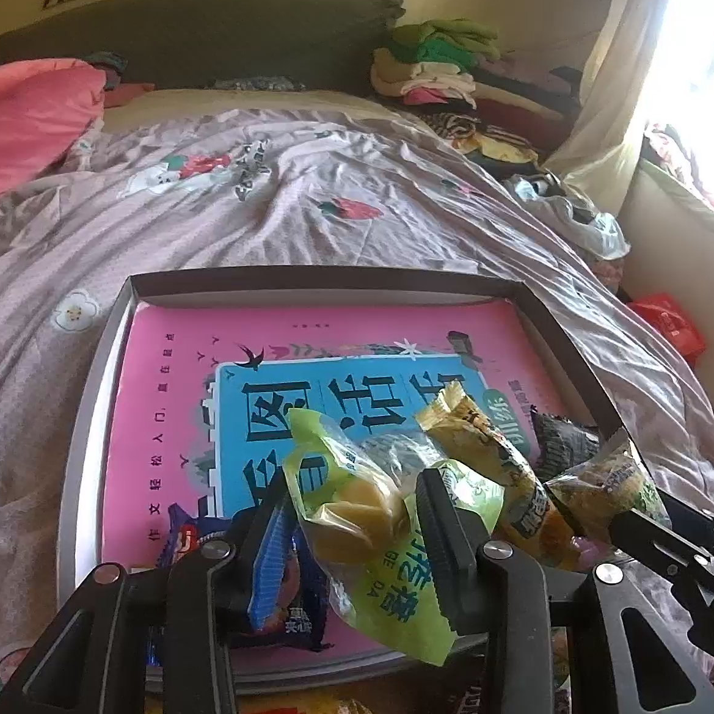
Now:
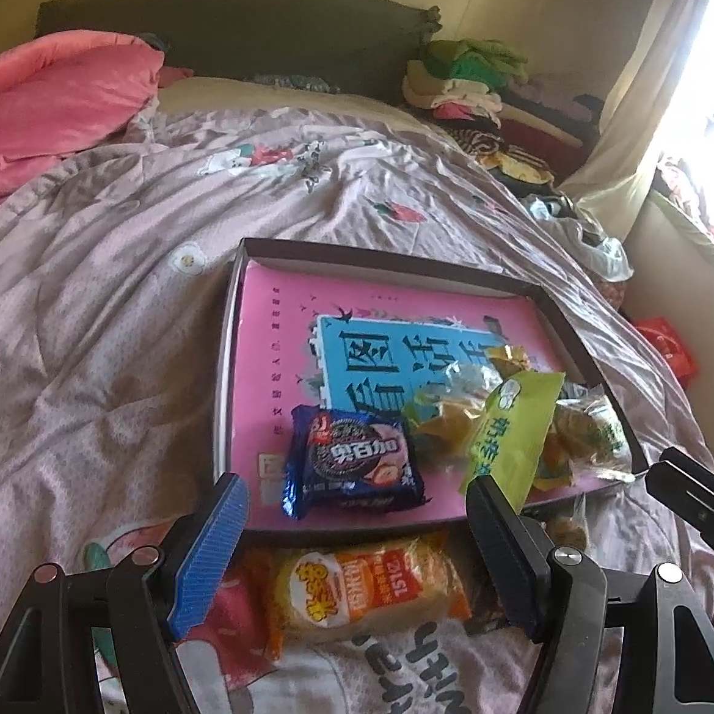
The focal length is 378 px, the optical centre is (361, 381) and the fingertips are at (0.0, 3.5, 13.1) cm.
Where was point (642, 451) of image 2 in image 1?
[663, 483]
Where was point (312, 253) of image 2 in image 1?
[217, 282]
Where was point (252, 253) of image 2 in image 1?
[143, 293]
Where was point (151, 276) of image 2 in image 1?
[32, 341]
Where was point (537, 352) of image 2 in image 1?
[521, 374]
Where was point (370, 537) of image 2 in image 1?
[246, 695]
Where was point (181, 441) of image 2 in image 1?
[47, 553]
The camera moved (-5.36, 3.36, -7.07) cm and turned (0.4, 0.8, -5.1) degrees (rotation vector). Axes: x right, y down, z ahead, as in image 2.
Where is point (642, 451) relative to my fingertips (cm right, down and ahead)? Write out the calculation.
In image 1: (663, 483)
Lens distortion: too large to triangulate
Estimated depth ≈ 23.7 cm
Right of the camera ≈ 22.5 cm
Down from the camera ≈ 5.6 cm
From the fingertips = (right, down, depth) - fingertips = (22.5, 5.6, 23.7) - (0.0, 3.5, 13.1) = (22.5, 2.1, 10.6) cm
If I closed now, would that point be between the fingertips? no
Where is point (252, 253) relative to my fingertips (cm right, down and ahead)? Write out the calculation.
In image 1: (143, 293)
Lens distortion: too large to triangulate
Estimated depth ≈ 28.7 cm
Right of the camera ≈ -8.9 cm
Down from the camera ≈ -10.4 cm
From the fingertips = (right, down, depth) - fingertips = (-8.9, -10.4, 28.7) - (0.0, 3.5, 13.1) = (-8.9, -13.9, 15.6) cm
If I closed now, would that point be between the fingertips? no
